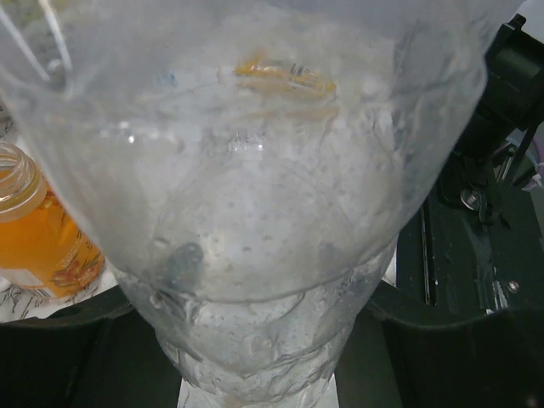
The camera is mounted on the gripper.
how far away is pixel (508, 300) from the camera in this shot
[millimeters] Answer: Approximately 303 millimeters
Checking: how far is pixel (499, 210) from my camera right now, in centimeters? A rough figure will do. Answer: Approximately 36 centimeters
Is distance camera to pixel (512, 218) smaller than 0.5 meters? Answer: Yes
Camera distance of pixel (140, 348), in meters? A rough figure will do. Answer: Approximately 0.08 meters
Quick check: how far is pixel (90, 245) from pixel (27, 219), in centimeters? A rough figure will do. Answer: Approximately 6 centimeters
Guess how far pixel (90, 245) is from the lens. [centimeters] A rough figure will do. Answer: Approximately 24 centimeters
